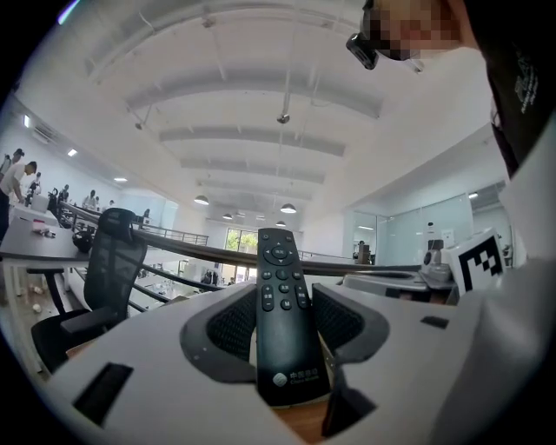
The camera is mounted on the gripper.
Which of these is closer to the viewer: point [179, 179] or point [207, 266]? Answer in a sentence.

Point [179, 179] is the nearer one.

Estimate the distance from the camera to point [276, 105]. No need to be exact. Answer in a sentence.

That's 2.1 metres.

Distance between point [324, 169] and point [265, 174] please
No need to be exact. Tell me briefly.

Approximately 2.0 metres.

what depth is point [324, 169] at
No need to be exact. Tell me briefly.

4.1 metres, roughly.

